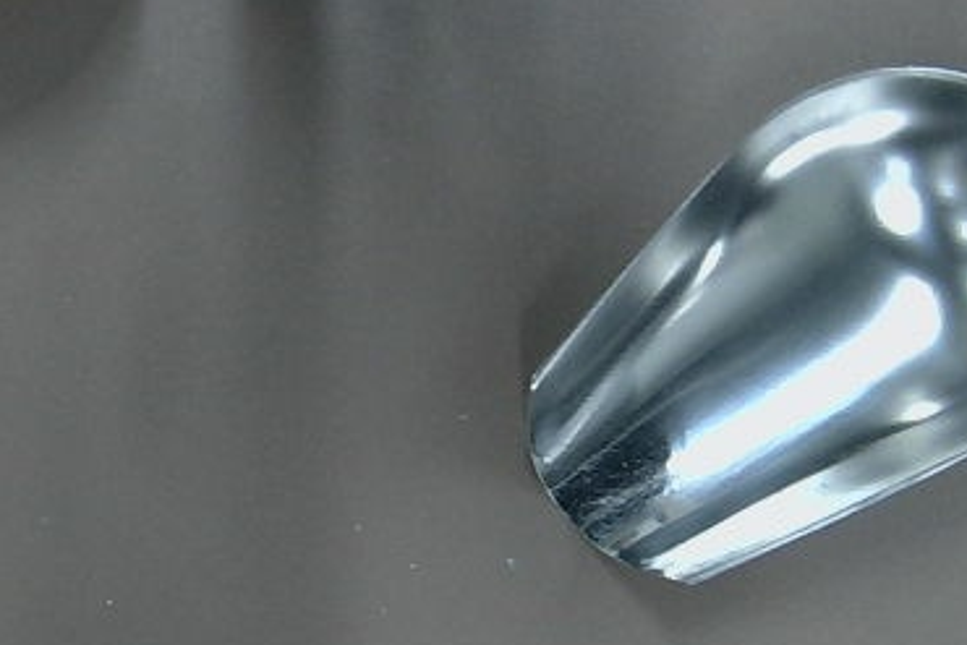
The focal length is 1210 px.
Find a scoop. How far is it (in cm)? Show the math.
Pixel: (868, 298)
Opposite edges: (781, 110), (957, 460)
Apparent size = √((957 − 781)² + (460 − 110)²) = 392 px
True size ≈ 10.0 cm
Distance = focal length × true size ÷ apparent size = 1210 × 10.0 ÷ 392 = 30.9 cm
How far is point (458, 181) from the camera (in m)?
0.349
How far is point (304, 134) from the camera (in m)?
0.353
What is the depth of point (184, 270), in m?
0.353
